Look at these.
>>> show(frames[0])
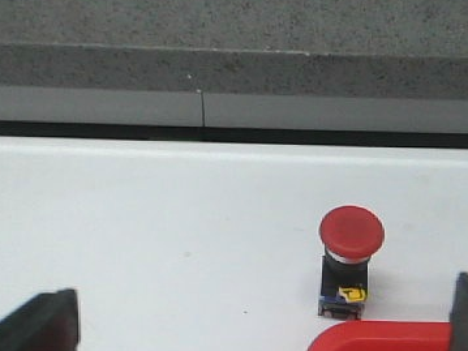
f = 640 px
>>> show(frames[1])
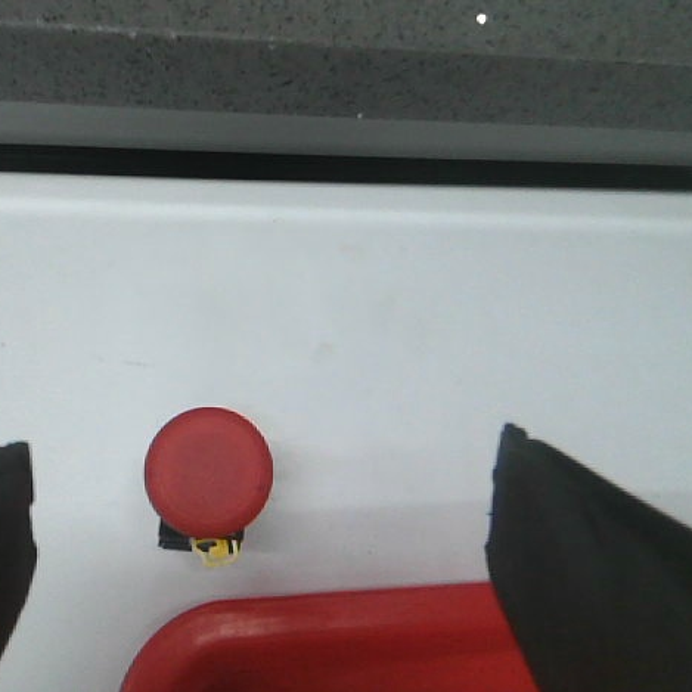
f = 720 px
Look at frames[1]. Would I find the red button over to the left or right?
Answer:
left
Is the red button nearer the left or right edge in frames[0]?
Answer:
right
